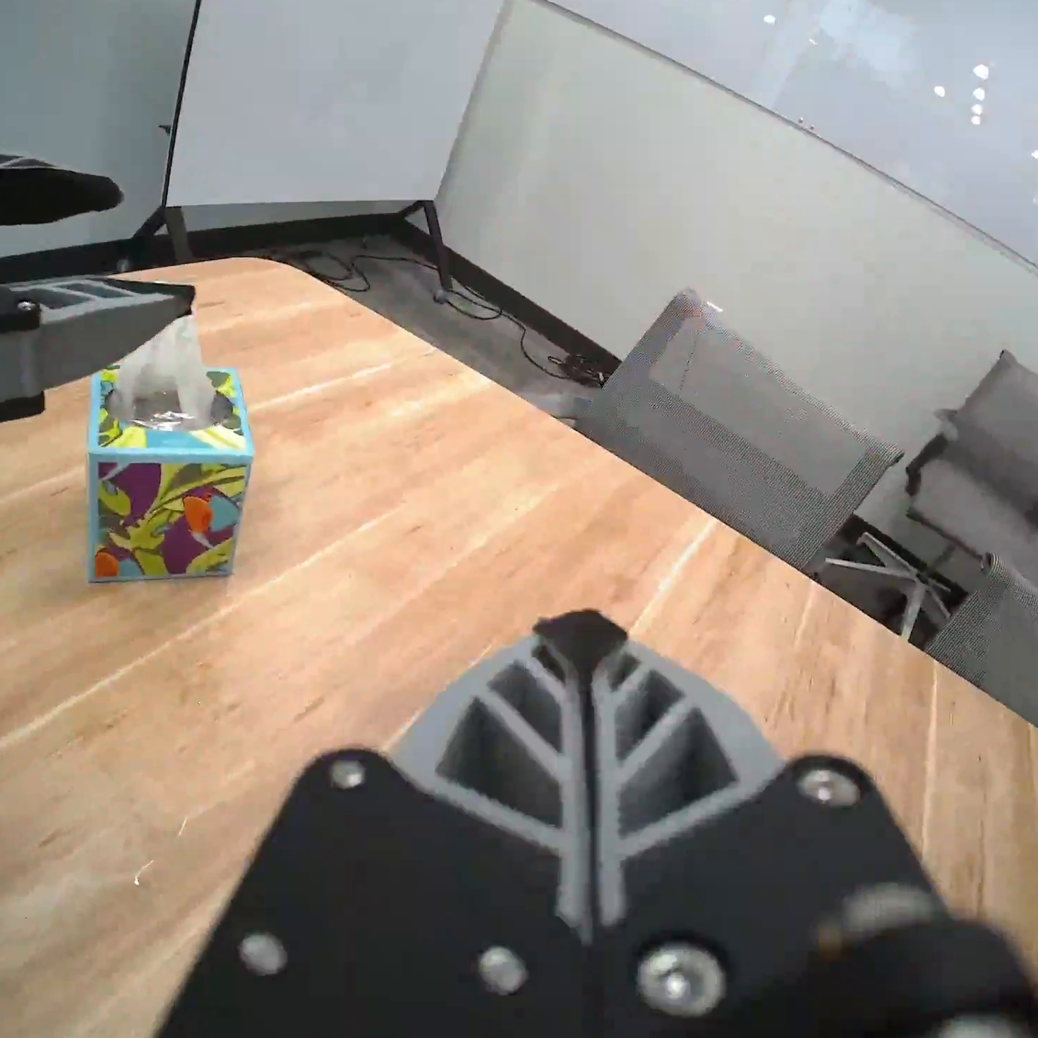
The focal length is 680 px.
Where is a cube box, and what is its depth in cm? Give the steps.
Position in the image: (167, 500)
Edges: (88, 473), (250, 474)
Span in pixels = √((250 - 88)² + (474 - 473)²) = 162 px
Physical span ≈ 10.8 cm
Distance from the camera = focal length · physical span / span in pixels = 680 · 10.8 / 162 = 45.3 cm
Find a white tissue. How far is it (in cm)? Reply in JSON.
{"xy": [167, 367], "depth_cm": 46.8}
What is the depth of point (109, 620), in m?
0.467
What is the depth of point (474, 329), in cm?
272.9
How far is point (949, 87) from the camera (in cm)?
197.8
